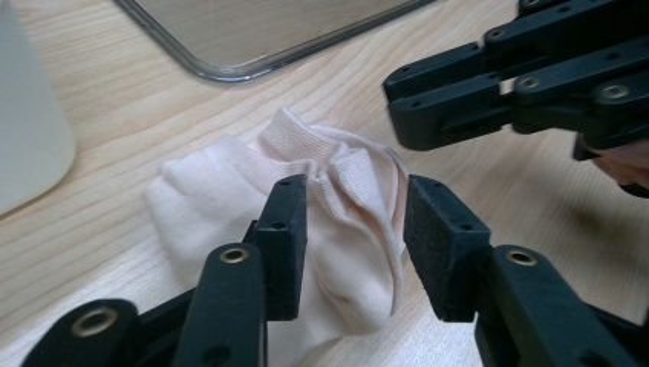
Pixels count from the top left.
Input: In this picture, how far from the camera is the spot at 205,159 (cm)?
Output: 11.4 centimetres
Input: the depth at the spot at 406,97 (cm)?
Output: 13.9 centimetres
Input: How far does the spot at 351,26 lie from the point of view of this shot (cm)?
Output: 25.8 centimetres
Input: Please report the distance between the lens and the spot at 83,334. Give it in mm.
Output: 51 millimetres
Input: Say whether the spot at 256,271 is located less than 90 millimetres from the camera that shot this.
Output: yes
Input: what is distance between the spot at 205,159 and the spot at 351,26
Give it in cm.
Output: 19.4 centimetres
